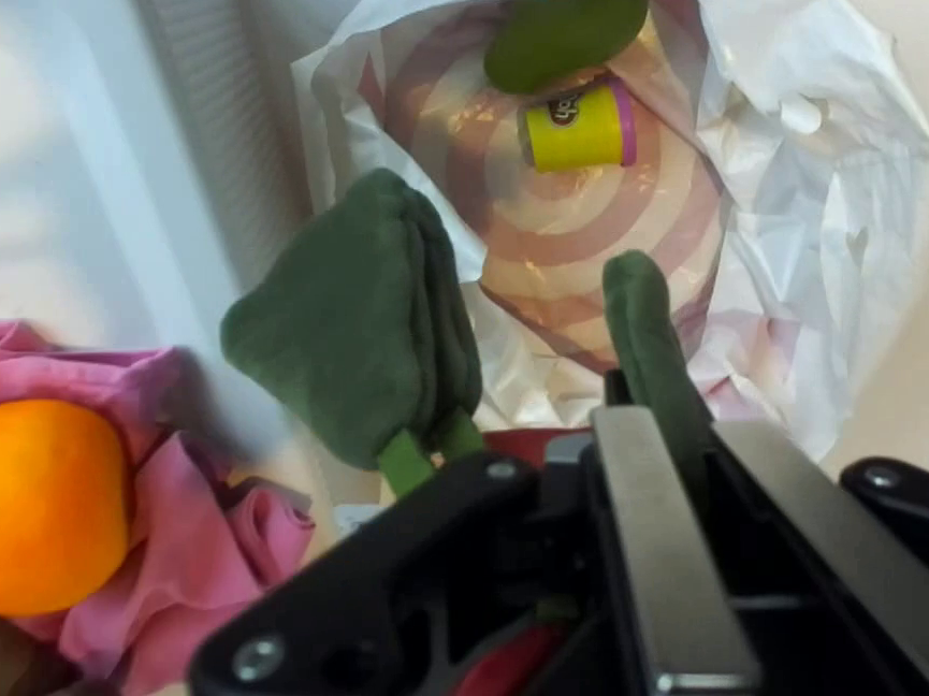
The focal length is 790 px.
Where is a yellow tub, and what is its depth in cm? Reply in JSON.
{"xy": [577, 127], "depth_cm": 42.3}
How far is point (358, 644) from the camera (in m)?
0.08
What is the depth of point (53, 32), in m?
0.27
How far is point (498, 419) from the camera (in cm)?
40.1
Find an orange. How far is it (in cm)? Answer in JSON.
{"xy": [30, 508], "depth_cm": 26.0}
